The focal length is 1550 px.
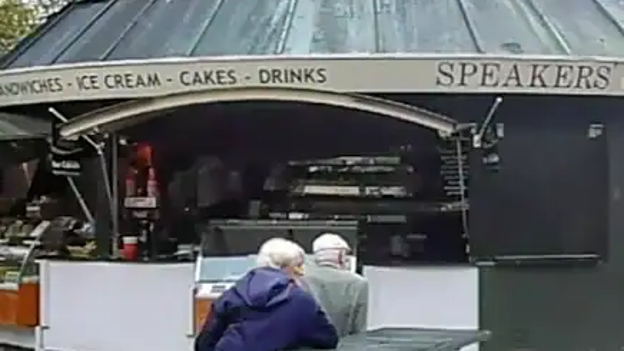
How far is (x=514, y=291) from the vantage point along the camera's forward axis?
45.9 ft

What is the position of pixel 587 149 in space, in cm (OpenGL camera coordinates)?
(258, 24, -1444)

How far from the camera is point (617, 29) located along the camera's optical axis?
627 inches

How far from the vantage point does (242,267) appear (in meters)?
13.7

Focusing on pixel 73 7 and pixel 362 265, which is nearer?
pixel 362 265

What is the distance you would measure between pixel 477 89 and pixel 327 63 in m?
1.35

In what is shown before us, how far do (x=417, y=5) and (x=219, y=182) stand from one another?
2671 mm

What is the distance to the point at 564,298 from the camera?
14.2 meters

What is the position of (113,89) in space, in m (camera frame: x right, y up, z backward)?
(-1.85, 0.80, -14.48)

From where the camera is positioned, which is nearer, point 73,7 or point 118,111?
point 118,111

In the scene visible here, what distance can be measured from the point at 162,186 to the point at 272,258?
7006mm

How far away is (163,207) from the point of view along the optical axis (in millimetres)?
15330

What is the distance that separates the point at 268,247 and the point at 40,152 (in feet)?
26.8

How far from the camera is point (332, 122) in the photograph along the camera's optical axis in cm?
1475

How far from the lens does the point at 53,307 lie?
1468 cm

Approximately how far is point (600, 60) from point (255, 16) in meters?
3.64

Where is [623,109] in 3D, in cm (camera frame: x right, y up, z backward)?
(294, 62, -1456)

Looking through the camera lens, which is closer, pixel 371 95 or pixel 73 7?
pixel 371 95

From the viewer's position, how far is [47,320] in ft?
48.4

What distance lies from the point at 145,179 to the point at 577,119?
14.0 ft

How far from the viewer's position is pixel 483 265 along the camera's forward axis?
1393 cm
